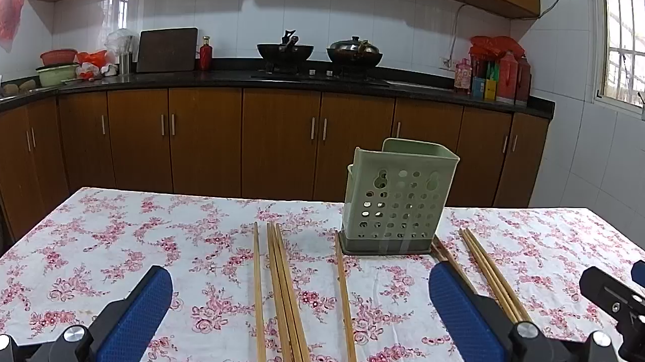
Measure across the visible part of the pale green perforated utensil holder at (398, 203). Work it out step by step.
Actual size ~ 16.0 cm
Edges: (388, 255), (407, 139)
Size in pixels = sqrt((407 - 388)**2 + (255 - 139)**2) = 118 px
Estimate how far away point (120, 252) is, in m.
0.348
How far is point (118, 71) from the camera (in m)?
1.801
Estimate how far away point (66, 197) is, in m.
1.561
